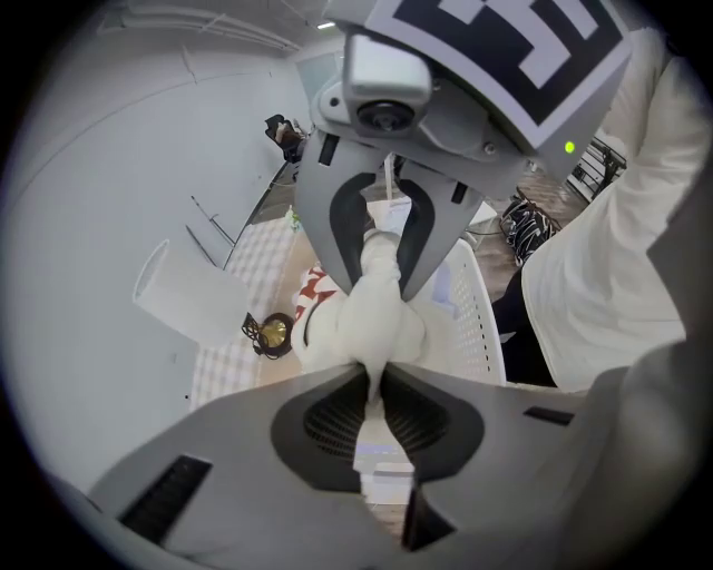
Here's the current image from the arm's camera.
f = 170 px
Q1. What's the distance from my viewpoint to the spot at <273, 336> (cm)?
A1. 48.3

Q2. What's the distance from my viewpoint to the spot at <502, 236> (cm)?
A2. 127.8

Q3. What's the distance from my viewpoint to the spot at <265, 243> (cm)?
A3. 80.6

Q4. What's the distance from my viewpoint to the spot at <488, 278> (cm)?
A4. 113.8

Q5. What's the distance from my viewpoint to the spot at <260, 306> (cm)?
A5. 58.1

Q6. What's the distance from my viewpoint to the spot at <266, 213> (cm)?
A6. 228.6

